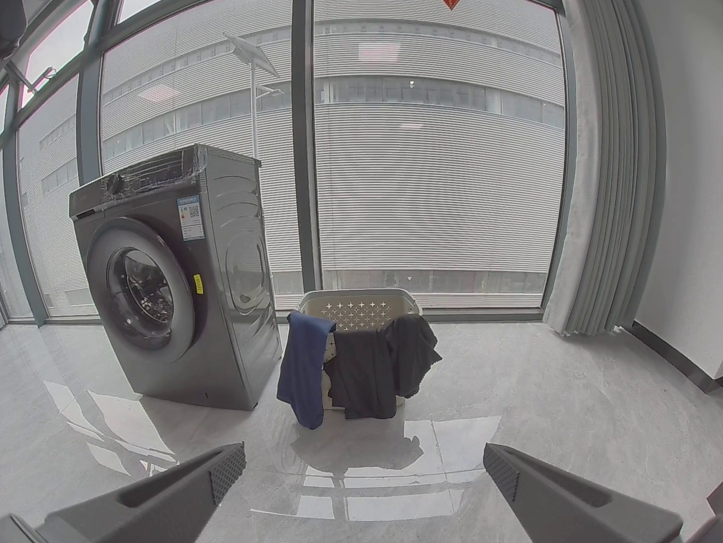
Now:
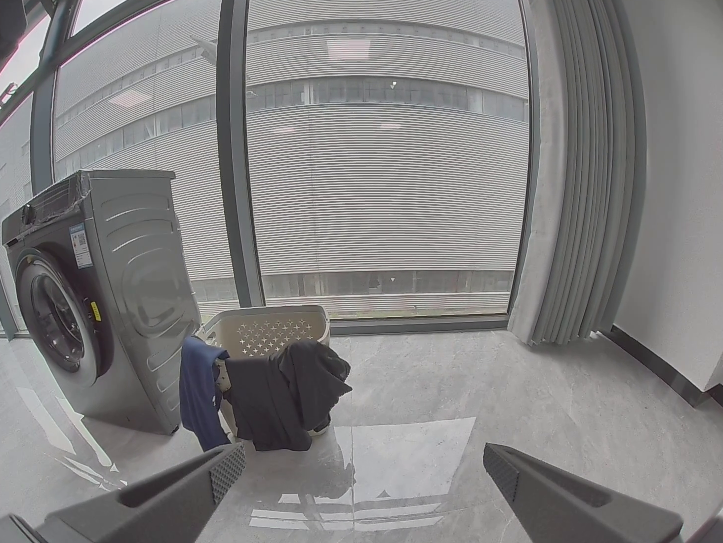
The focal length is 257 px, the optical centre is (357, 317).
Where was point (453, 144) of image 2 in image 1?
[500, 152]
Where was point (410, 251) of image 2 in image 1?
[459, 247]
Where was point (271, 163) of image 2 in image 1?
[337, 160]
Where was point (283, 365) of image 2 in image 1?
[390, 335]
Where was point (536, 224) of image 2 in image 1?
[571, 227]
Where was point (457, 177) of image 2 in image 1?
[502, 182]
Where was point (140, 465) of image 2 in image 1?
[223, 440]
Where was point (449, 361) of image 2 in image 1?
[496, 346]
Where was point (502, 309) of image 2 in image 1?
[536, 303]
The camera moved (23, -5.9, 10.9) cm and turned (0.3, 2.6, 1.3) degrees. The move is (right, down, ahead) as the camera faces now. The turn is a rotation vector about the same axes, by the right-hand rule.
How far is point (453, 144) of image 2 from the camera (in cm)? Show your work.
Match in image 1: (500, 152)
Lens distortion: too large to triangulate
Estimated depth ~ 104.3 cm
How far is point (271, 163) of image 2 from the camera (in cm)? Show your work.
Match in image 1: (337, 160)
Lens distortion: too large to triangulate
Estimated depth ~ 105.5 cm
